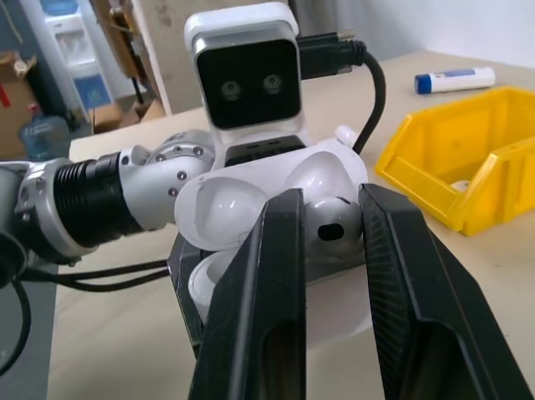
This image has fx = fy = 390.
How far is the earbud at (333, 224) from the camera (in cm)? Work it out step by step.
True span ≈ 1.5 cm
Endpoints: (333, 197), (333, 256)
Apparent span = 256 − 197 = 59 px
Distance = focal length × true span / apparent span = 390 × 1.5 / 59 = 9.9 cm
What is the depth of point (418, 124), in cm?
38.2
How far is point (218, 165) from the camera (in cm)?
18.2
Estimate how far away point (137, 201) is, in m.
0.229
